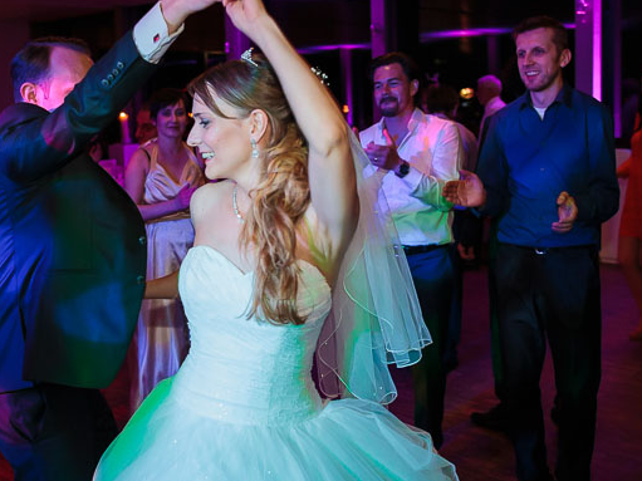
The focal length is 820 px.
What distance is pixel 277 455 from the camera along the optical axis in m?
1.68

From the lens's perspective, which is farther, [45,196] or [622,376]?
[622,376]

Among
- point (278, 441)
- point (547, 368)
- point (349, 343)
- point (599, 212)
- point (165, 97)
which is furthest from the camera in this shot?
point (547, 368)

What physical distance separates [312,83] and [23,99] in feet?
3.21

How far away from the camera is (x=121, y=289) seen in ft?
6.76

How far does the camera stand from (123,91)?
172 cm

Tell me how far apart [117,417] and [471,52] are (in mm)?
8699

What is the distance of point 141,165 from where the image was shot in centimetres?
408

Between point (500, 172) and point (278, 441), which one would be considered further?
point (500, 172)

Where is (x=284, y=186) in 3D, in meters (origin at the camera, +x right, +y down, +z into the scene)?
(-0.08, -0.12, 1.80)

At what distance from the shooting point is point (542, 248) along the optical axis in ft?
9.77

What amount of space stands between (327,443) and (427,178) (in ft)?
6.14

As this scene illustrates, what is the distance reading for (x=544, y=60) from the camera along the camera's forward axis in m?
2.97

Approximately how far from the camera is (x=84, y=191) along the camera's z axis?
2049 millimetres

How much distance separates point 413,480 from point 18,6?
40.9 feet

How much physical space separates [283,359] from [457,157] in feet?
6.70

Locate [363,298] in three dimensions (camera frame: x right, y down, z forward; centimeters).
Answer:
(10, 14, 199)

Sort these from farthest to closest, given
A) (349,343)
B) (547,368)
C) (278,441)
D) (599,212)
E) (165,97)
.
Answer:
(547,368) > (165,97) > (599,212) > (349,343) > (278,441)

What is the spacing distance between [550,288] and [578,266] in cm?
12

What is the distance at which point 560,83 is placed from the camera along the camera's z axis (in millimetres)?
3048

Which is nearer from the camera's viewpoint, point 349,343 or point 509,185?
point 349,343

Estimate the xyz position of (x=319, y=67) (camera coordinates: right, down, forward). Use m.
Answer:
(-0.02, -2.74, 12.83)

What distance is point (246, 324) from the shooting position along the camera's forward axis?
176cm
